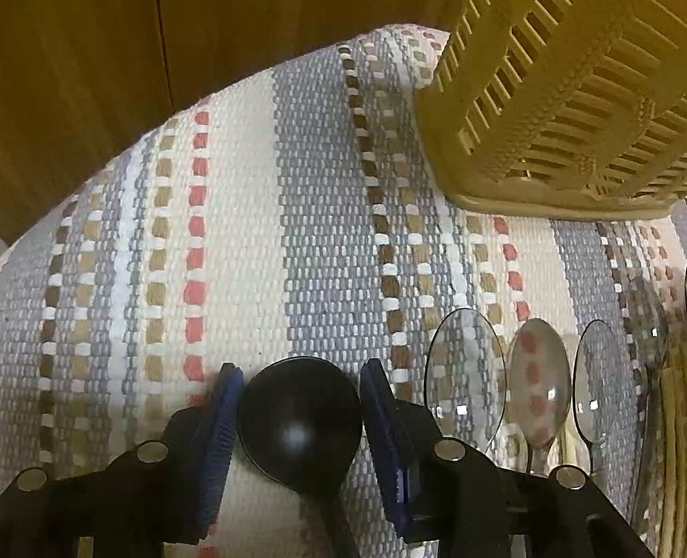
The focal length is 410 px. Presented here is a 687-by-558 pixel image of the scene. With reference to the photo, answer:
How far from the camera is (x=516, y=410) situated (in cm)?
14.3

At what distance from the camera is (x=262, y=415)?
111 mm

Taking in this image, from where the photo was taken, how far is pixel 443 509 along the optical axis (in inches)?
2.80

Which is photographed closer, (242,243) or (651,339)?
(242,243)

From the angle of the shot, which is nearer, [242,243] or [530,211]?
[242,243]

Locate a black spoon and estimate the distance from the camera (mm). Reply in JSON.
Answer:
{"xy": [299, 429], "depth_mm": 110}

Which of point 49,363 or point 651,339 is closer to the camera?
point 49,363

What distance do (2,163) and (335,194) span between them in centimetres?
51.3

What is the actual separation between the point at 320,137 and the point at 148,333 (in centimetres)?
10.6

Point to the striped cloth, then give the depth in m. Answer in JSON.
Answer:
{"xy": [238, 206], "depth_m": 0.150}

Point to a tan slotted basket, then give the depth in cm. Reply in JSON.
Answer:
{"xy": [604, 53], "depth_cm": 8.8}

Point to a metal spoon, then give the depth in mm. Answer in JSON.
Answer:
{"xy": [538, 373], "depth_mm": 150}

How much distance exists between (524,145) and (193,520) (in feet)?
0.486

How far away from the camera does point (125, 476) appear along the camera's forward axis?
6.7 centimetres

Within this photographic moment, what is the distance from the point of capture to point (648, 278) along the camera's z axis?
184 millimetres

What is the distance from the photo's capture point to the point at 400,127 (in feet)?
0.591

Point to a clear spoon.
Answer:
(464,366)

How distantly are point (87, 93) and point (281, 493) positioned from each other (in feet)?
1.360

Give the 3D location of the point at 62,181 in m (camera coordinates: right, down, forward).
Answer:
(-0.380, -0.135, 0.453)

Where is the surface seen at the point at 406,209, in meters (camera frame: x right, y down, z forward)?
(0.026, -0.028, 0.164)

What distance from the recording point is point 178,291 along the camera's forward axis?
0.134 meters

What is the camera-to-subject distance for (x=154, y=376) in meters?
0.123
